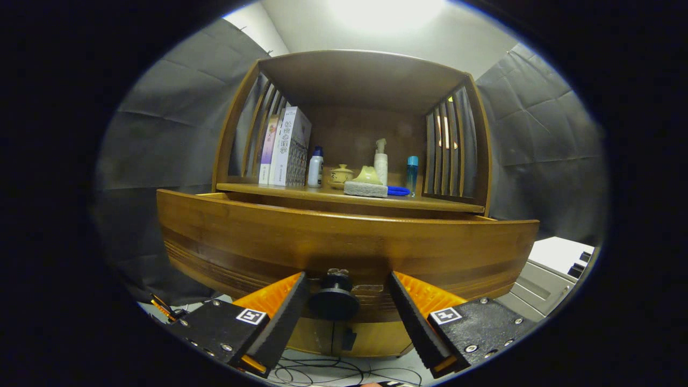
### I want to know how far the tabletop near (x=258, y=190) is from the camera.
0.281m.

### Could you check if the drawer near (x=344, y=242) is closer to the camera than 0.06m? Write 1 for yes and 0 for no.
0

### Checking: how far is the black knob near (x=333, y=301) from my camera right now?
0.114m.

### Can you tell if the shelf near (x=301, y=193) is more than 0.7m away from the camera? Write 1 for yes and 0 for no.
0

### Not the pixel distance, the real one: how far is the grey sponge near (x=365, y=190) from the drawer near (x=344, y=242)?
0.157m.

